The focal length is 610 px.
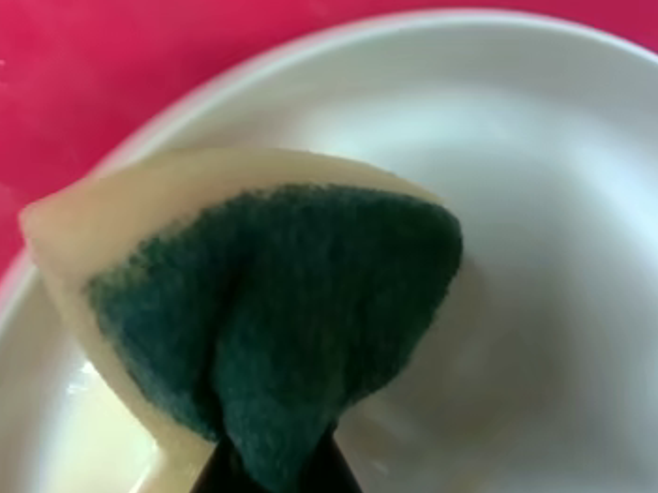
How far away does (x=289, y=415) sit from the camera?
0.268ft

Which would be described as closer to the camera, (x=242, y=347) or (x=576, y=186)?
(x=242, y=347)

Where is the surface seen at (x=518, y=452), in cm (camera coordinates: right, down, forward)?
(3.8, 4.2, 12.7)

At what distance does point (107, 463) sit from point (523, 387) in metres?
0.08

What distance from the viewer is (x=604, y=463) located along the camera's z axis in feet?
0.44

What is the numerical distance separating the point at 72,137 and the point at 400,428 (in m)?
0.08

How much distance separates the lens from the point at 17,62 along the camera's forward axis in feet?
0.32

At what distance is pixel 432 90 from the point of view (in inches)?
4.62

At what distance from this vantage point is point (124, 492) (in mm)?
101

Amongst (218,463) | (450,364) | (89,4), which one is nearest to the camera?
(218,463)

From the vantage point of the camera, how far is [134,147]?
4.11 inches

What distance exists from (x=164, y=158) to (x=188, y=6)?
0.095 feet

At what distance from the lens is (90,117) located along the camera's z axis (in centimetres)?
10.2

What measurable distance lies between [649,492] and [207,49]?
13.2 centimetres

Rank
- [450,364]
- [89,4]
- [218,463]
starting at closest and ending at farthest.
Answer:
[218,463] < [89,4] < [450,364]

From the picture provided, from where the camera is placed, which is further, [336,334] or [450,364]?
[450,364]

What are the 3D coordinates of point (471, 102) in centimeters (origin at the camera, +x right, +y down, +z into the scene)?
(2.7, -2.8, 12.0)

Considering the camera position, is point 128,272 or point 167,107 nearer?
point 128,272

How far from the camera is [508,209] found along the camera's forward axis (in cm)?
12.5

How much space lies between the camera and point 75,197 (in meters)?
0.10

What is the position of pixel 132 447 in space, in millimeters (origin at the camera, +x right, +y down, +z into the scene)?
(-34, 34, 101)

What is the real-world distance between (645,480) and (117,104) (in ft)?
0.44
